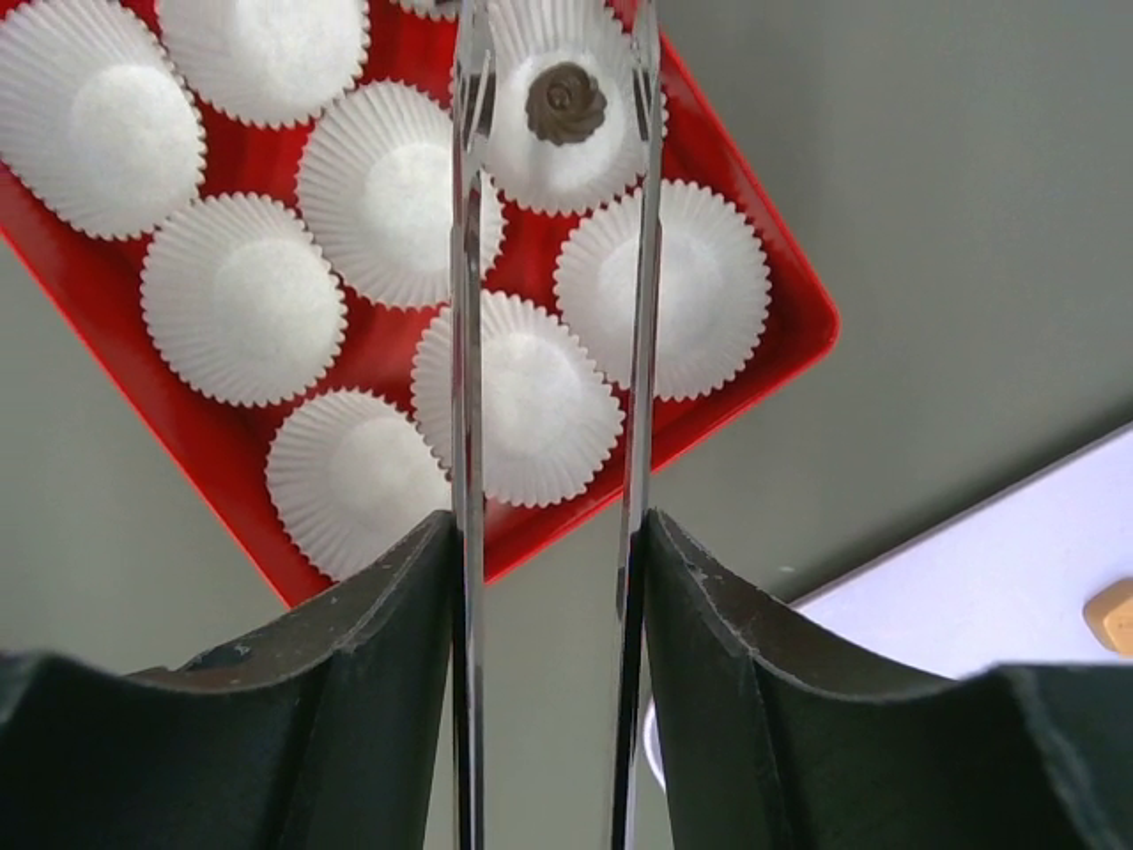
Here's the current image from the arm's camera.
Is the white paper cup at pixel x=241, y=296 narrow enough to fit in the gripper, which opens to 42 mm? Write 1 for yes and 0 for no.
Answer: 0
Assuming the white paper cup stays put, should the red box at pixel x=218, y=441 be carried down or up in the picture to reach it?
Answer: Up.
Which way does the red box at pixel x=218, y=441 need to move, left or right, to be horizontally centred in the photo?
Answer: Right.
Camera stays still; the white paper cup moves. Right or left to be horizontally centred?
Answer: Right.
